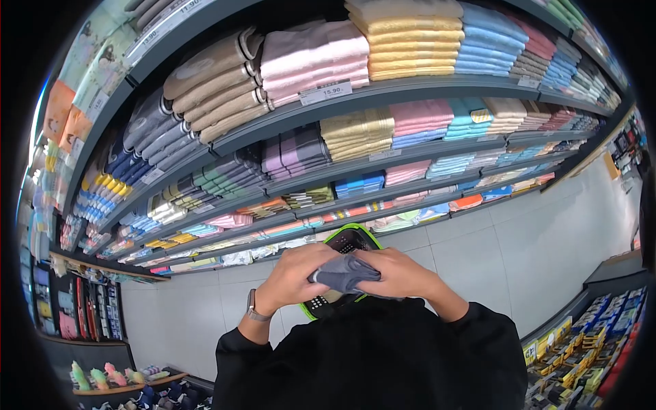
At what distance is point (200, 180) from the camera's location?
0.500 metres

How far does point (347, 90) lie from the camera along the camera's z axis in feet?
1.139

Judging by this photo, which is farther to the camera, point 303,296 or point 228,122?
point 228,122

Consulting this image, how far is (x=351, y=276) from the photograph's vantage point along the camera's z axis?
0.848 feet

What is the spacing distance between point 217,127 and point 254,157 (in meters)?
0.191

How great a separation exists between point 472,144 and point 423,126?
24.1 cm

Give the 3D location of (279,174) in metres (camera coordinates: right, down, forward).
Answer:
(-0.178, -0.136, 0.613)

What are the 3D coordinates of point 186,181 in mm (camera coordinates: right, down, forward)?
(-483, -119, 528)

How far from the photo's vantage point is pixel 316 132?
1.826 feet

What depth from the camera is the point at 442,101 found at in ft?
1.580

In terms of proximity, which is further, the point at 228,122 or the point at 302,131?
the point at 302,131

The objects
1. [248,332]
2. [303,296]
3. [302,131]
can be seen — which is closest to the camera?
[303,296]

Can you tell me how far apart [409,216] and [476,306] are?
3.115ft

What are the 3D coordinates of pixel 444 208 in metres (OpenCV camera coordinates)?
(0.710, -0.068, 1.264)

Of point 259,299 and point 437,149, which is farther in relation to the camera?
point 437,149

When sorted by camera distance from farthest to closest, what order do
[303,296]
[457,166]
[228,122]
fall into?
1. [457,166]
2. [228,122]
3. [303,296]

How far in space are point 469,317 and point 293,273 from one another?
13.23 inches

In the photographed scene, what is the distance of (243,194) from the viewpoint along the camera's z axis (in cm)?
65.5

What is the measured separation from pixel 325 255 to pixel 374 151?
0.424m

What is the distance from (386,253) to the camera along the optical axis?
0.990 ft

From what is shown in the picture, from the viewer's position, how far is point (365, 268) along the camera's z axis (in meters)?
0.276

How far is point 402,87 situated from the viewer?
0.345m

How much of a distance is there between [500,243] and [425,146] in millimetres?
1231
